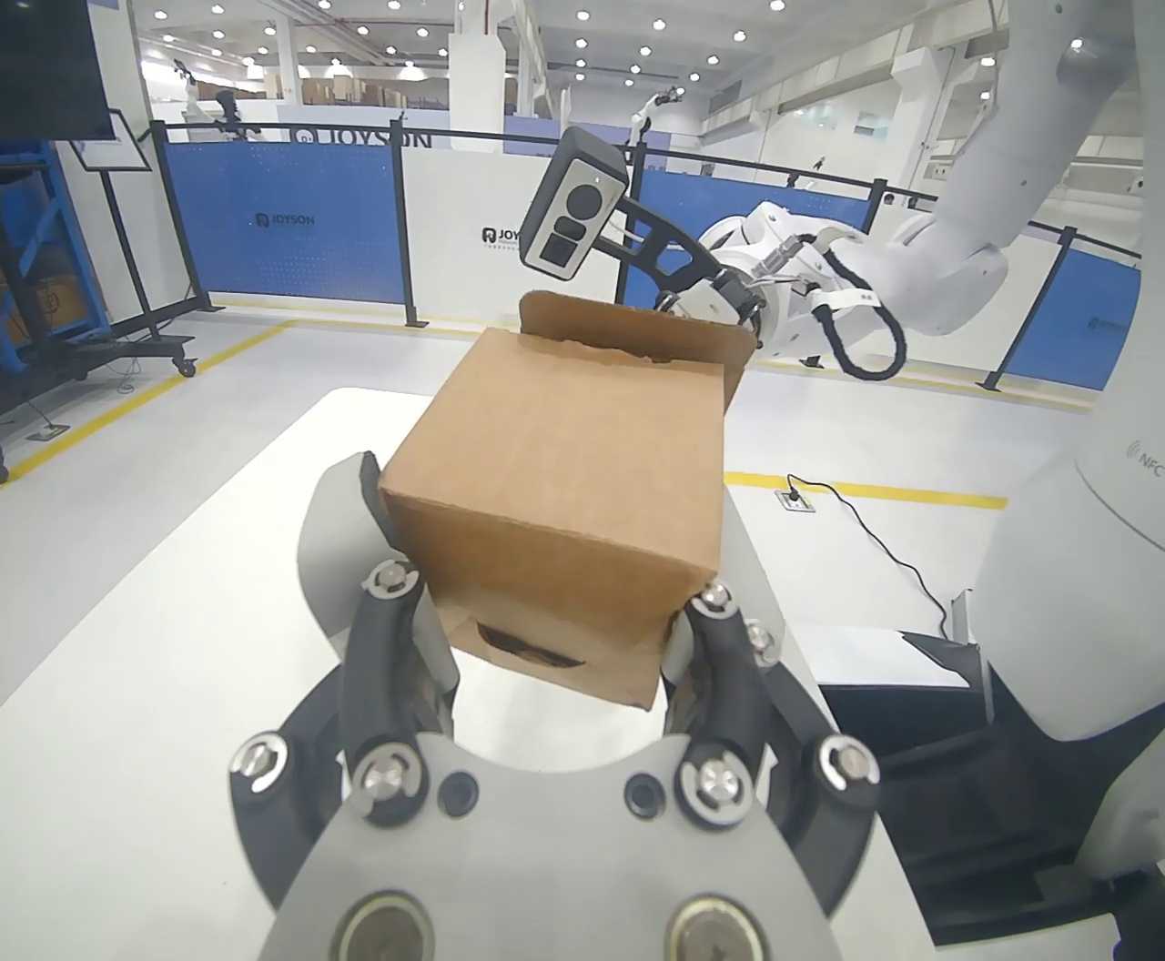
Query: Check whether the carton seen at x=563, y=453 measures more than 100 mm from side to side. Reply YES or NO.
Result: NO
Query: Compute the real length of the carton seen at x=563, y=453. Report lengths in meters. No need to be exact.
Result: About 0.11 m
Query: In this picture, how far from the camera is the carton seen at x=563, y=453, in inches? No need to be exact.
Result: About 4 in
